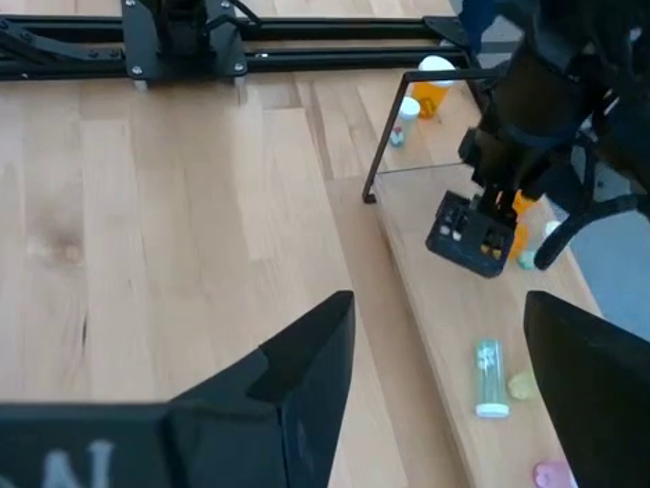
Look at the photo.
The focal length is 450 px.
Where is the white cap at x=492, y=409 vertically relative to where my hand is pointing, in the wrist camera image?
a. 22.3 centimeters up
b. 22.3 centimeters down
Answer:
b. 22.3 centimeters down
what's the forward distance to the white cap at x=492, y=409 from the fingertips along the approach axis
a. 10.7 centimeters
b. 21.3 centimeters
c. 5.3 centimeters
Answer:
b. 21.3 centimeters
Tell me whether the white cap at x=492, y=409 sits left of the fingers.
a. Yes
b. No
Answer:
b. No
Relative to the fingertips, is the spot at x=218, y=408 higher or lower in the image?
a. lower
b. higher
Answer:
a. lower
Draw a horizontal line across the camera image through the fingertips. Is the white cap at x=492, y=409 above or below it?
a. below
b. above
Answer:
a. below
